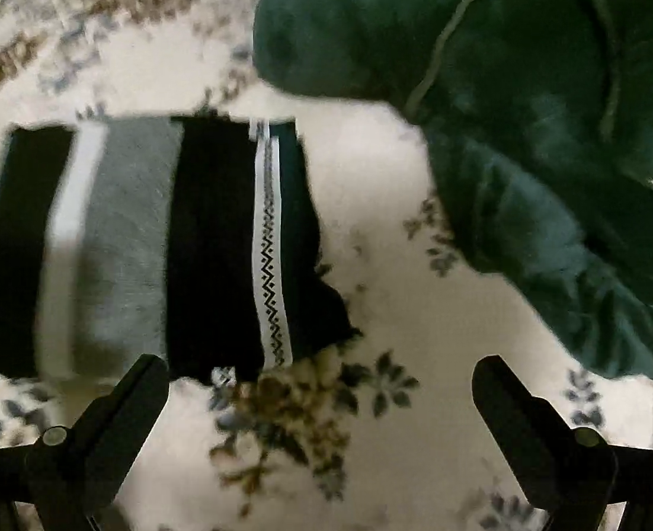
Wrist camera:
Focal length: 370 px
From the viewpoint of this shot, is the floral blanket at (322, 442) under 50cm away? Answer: yes
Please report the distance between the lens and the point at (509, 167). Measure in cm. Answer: approximately 33.1cm
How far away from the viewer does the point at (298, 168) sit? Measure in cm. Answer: approximately 32.4cm
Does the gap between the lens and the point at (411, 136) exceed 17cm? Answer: yes
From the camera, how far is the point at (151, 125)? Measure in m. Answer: approximately 0.320m
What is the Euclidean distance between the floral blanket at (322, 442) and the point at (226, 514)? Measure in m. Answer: approximately 0.090m
